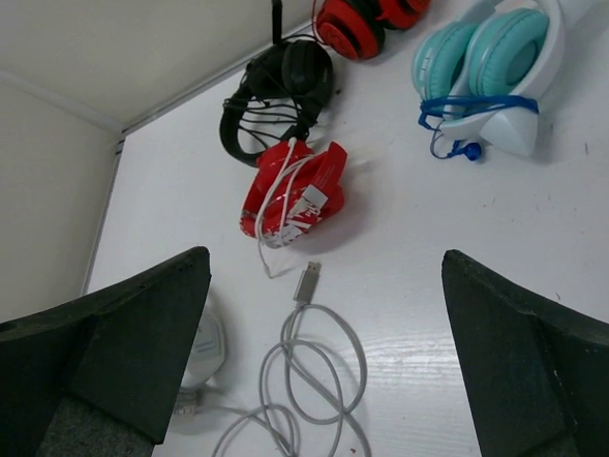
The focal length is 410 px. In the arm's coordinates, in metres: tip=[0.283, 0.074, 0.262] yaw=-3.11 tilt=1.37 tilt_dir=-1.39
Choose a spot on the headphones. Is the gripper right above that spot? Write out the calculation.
Headphones: at (293, 69)
Going straight down, the gripper lands at: (509, 338)
Offset right in the image ≈ -0.184 m
Offset up in the image ≈ 0.327 m
Image right, in the arm's axes = (cos(yaw), sin(yaw)) = (cos(-3.11), sin(-3.11)) = (-1.000, -0.032)
Image up, in the arm's axes = (-sin(yaw), cos(yaw)) = (0.032, -1.000)
Move = offset right × image right + offset up × image up = -0.184 × (-1.000, -0.032) + 0.327 × (0.032, -1.000) = (0.194, -0.321) m
New position = tip + move = (0.283, 0.074) + (0.194, -0.321) = (0.477, -0.247) m
Distance to move = √(0.194² + (-0.321)²) = 0.375 m
Lined up (within 0.02 m)? 0.375 ≥ 0.02, so no
